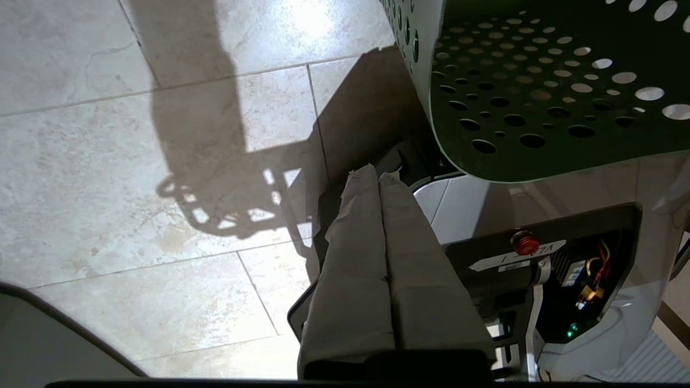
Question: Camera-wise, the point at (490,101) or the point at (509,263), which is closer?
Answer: point at (490,101)

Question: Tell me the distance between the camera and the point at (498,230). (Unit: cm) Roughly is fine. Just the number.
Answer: 37

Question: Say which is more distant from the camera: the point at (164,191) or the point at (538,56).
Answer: point at (164,191)

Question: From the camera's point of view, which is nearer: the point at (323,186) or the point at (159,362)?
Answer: point at (323,186)

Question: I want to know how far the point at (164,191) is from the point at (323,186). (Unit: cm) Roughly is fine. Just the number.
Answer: 28

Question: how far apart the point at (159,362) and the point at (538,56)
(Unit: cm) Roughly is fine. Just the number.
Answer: 107

